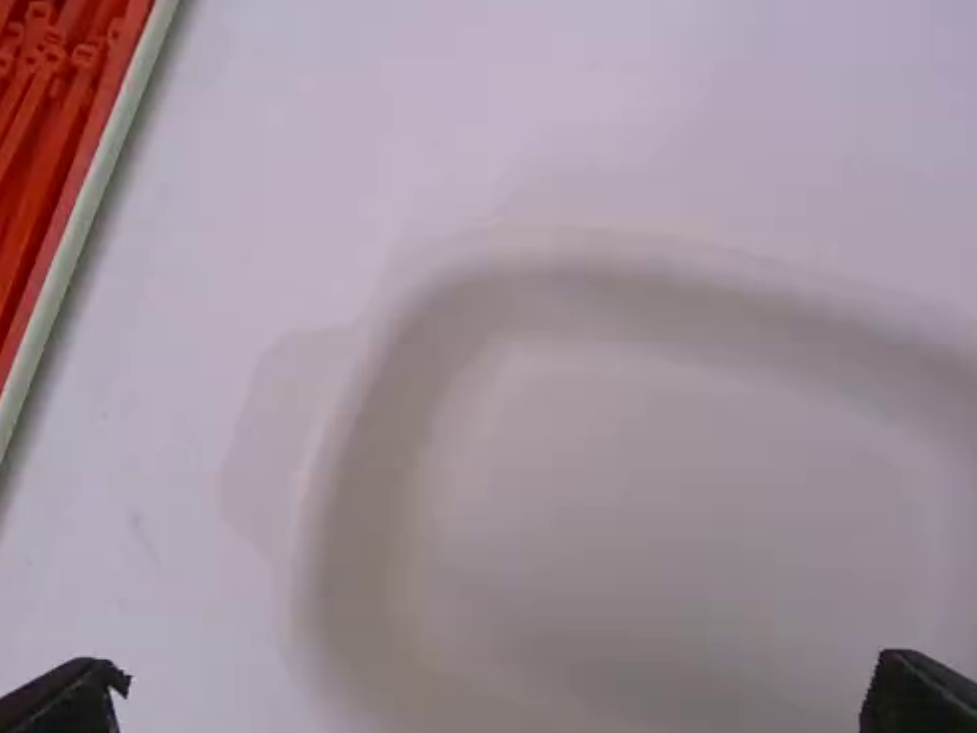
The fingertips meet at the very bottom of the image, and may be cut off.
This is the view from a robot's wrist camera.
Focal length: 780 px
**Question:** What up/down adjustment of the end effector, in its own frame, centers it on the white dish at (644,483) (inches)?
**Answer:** Down: 1.7in

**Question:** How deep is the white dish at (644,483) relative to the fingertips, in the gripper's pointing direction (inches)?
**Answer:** 4.8in

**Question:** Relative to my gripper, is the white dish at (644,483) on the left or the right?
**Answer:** Right

